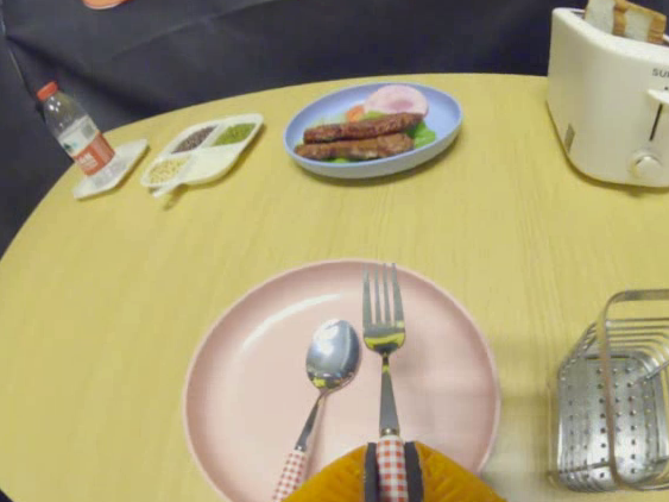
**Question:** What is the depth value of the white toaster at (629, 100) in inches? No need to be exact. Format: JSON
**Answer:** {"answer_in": 9}

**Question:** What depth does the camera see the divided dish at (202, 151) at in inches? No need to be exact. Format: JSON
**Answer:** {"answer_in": 19}

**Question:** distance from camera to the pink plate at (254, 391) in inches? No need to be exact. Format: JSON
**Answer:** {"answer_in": 10}

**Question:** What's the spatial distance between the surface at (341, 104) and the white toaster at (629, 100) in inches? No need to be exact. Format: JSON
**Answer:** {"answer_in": 14}

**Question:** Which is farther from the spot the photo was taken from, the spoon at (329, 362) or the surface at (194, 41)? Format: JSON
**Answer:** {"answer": "surface at (194, 41)"}

